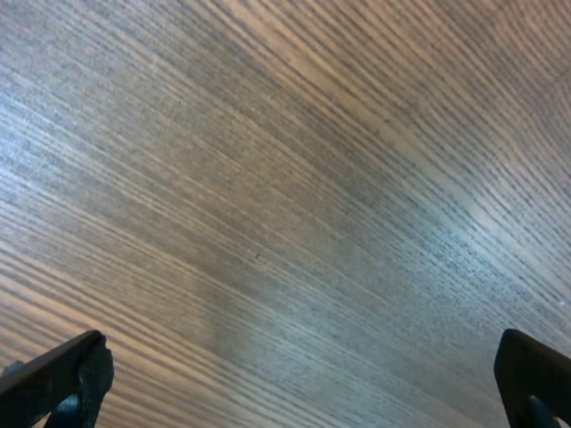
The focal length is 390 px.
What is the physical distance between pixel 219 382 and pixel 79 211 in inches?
4.33

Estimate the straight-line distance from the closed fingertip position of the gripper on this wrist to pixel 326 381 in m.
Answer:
0.123

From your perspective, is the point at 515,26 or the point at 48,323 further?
the point at 48,323

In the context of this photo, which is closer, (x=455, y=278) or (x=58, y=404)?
(x=58, y=404)

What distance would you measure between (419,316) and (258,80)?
0.435ft

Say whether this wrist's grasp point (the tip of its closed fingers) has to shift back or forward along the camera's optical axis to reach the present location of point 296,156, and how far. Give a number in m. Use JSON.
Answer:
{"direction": "forward", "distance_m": 0.051}

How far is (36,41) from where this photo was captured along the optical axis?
0.410ft

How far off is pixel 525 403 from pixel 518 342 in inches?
0.50

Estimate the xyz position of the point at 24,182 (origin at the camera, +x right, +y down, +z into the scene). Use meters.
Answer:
(-0.096, -0.012, 0.147)

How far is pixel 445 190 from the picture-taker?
15.5cm

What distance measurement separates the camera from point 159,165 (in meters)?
0.145

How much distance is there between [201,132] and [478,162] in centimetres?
10.8

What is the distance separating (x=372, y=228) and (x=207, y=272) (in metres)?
0.073

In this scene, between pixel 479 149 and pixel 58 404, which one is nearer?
pixel 58 404

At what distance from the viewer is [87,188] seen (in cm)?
14.8

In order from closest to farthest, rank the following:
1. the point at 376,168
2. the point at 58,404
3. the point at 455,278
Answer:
the point at 58,404 < the point at 376,168 < the point at 455,278

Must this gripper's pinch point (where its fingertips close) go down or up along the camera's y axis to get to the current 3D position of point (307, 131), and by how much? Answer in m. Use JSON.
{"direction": "up", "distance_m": 0.064}

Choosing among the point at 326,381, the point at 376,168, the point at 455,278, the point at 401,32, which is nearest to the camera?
the point at 401,32

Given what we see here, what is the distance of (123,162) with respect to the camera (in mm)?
144

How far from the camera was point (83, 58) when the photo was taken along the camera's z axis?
0.128 metres

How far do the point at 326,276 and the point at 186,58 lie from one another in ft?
0.339

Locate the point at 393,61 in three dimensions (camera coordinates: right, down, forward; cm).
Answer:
(3.7, -5.3, 13.1)

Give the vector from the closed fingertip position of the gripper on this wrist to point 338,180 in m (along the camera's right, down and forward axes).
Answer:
(0.017, -0.047, 0.056)

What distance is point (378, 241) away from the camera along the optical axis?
0.540 feet

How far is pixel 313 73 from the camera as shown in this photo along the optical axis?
0.132 meters

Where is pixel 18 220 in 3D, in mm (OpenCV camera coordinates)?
(-103, 3, 154)

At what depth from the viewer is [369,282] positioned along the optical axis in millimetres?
175
